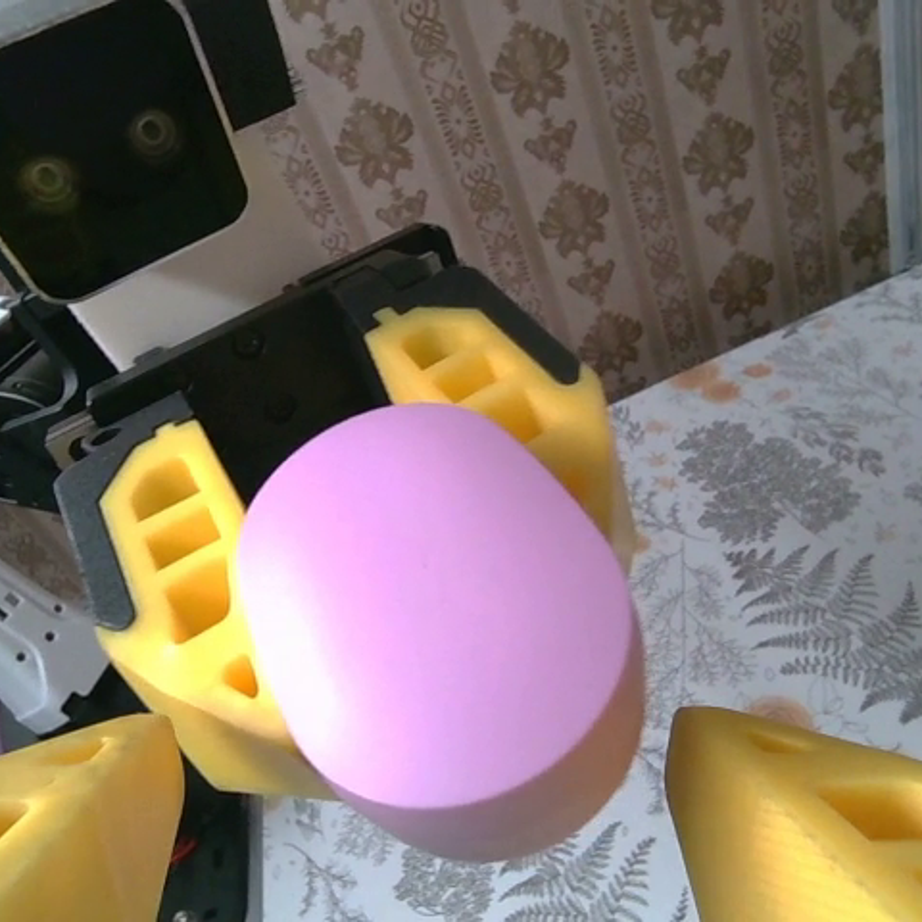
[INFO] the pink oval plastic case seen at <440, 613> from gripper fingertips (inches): 1.1
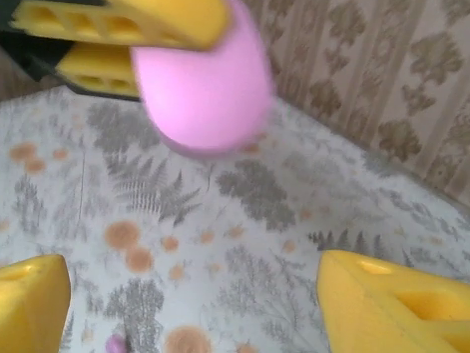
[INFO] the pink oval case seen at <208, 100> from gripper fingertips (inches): 1.9
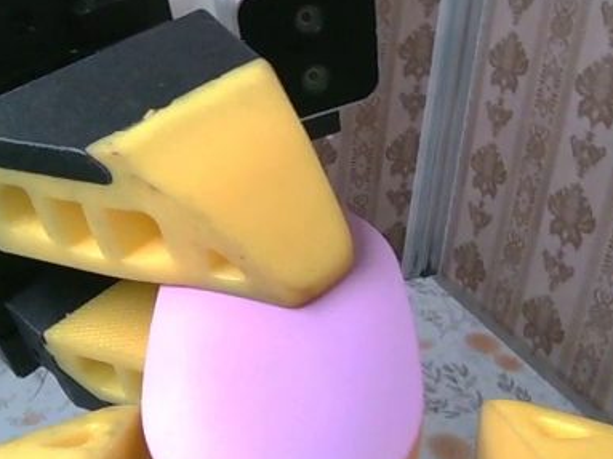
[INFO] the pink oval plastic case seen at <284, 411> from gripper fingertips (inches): 0.6
